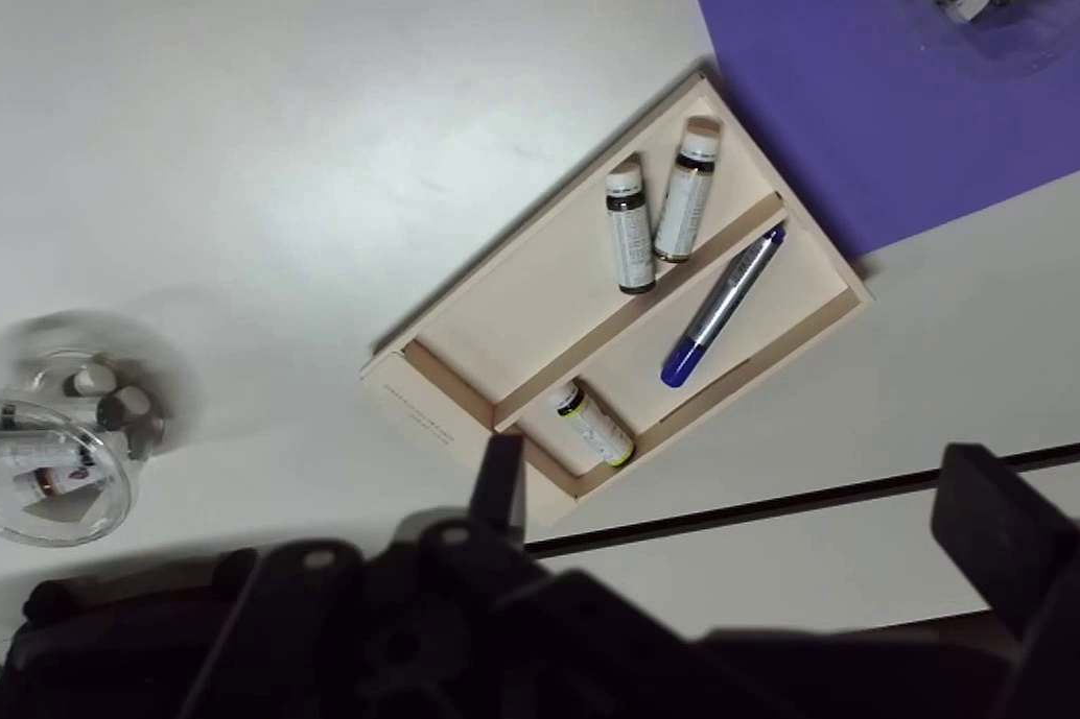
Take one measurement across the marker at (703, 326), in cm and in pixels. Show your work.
Physical span ≈ 12.6 cm
Edge pixels: (664, 383), (775, 225)
Span in the image = √((775 − 664)² + (383 − 225)²) = 193 px
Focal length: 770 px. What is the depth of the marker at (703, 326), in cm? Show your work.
Distance = focal length × physical span ÷ span in the image = 770 × 12.6 ÷ 193 = 50.3 cm
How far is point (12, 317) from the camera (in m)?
0.51
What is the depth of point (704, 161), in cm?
43.7
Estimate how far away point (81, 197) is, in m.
0.47
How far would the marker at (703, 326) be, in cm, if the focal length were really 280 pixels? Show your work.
Distance = focal length × physical span ÷ span in the image = 280 × 12.6 ÷ 193 = 18.3 cm
